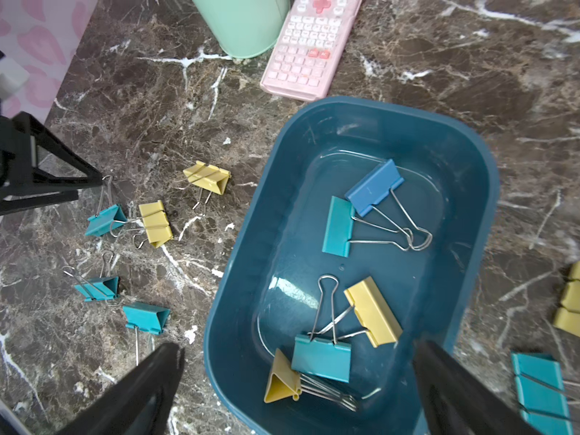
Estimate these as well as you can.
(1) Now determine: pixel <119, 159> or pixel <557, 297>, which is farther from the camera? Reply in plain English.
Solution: I think pixel <119, 159>.
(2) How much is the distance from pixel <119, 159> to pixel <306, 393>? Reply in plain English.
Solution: It comes to 14.7 in.
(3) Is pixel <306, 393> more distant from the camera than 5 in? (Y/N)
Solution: Y
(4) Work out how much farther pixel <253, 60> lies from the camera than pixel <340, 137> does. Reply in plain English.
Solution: 3.0 in.
